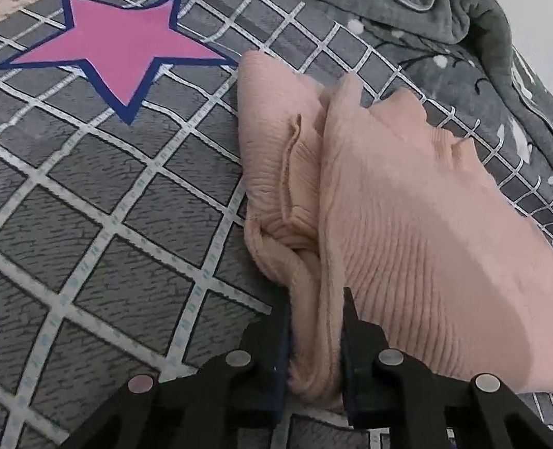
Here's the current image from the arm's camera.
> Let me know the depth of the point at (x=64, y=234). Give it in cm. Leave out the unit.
10.0
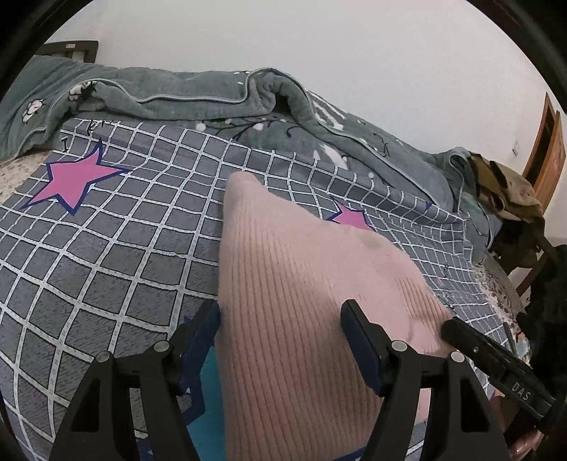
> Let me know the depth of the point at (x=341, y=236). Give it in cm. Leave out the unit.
23.1
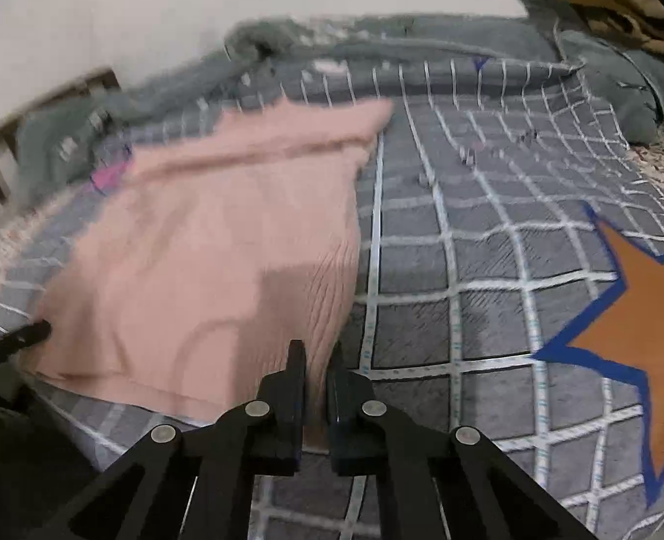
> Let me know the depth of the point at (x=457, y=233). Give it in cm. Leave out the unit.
16.5
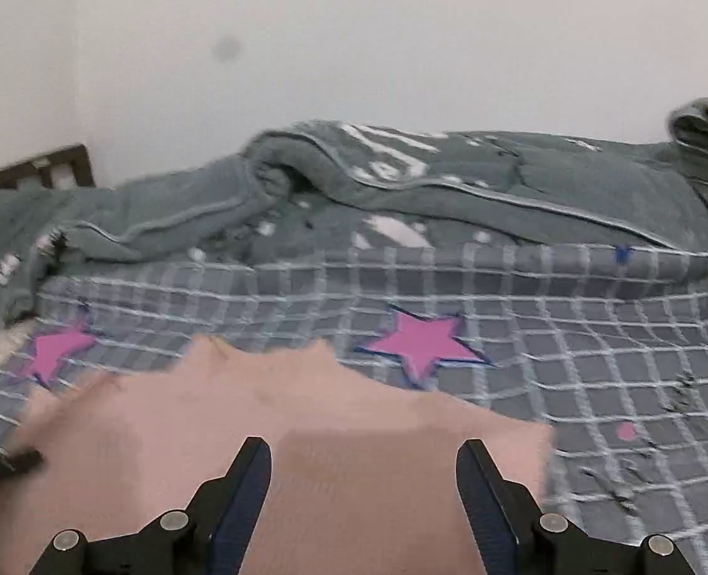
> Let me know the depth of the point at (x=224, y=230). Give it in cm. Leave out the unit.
51.0
